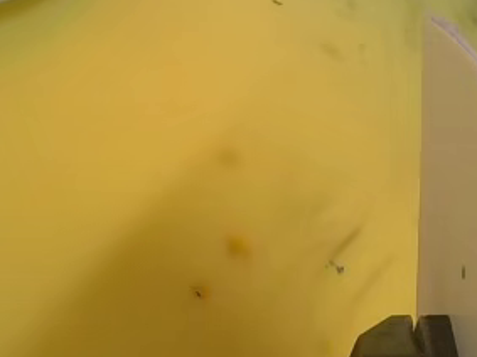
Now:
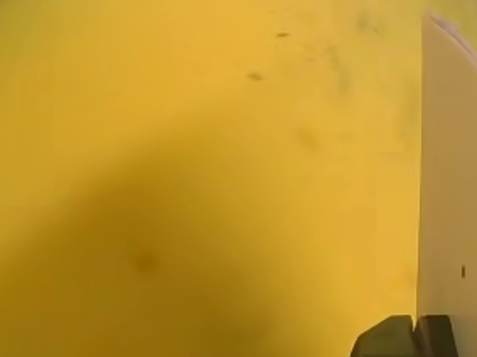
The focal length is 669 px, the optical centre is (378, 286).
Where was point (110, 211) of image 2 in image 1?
[188, 120]
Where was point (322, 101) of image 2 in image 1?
[336, 18]
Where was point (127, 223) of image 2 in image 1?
[203, 127]
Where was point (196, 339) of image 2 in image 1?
[275, 211]
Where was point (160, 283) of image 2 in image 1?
[239, 171]
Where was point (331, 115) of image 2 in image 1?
[345, 29]
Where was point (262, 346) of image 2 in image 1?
[328, 214]
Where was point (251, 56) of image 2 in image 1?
out of view
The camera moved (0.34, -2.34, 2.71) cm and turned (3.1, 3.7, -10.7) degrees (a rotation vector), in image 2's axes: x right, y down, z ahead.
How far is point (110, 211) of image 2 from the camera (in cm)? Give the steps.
Same point in image 1: (188, 120)
Lens distortion: small
Corrected for the turn = (188, 120) rotated by (-3.1, -3.7, 10.7) degrees = (175, 119)
Parallax in y = 119 - 211 = -92 px
Pixels from centre = 119 - 286 = -167 px
Depth = (focal length * move down - pixels from centre * move ahead) / parallax = (669 * (-2.34) - (-167) * 2.71) / (-92) = (-1565.46 - (-452.57)) / (-92) = -1112.89 / (-92) = 12.1 cm
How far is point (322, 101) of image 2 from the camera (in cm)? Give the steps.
Same point in image 1: (336, 18)
Lens distortion: small
Corrected for the turn = (336, 18) rotated by (-3.1, -3.7, 10.7) degrees = (340, 51)
Parallax in y = 51 - 101 = -50 px
Pixels from centre = 51 - 286 = -235 px
Depth = (focal length * move down - pixels from centre * move ahead) / parallax = (669 * (-2.34) - (-235) * 2.71) / (-50) = (-1565.46 - (-636.85)) / (-50) = -928.61 / (-50) = 18.6 cm
